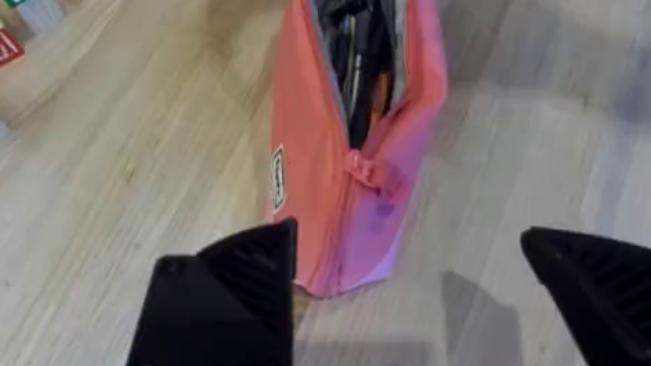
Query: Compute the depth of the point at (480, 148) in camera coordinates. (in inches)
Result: The depth is 14.2 in.
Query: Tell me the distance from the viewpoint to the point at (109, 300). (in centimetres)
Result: It's roughly 30.6 cm from the lens.
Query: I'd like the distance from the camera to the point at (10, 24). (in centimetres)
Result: 35.8 cm from the camera.
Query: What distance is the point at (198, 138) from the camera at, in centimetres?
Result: The depth is 35.2 cm.
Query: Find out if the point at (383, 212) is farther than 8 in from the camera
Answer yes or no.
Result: Yes
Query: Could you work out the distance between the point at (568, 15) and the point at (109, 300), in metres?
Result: ~0.396 m
